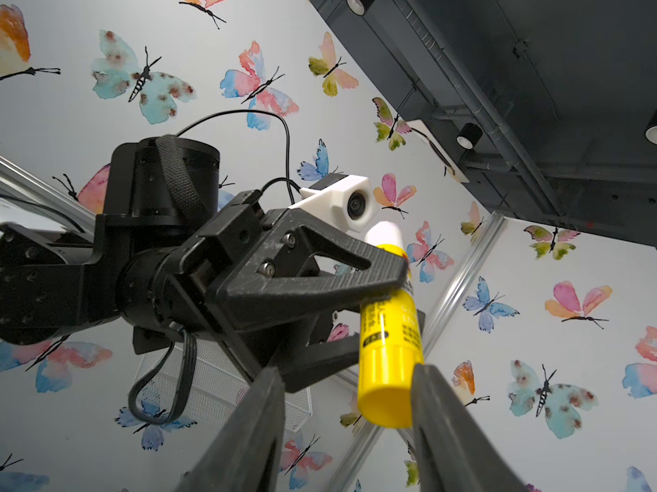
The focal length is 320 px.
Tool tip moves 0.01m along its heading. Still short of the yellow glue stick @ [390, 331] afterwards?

yes

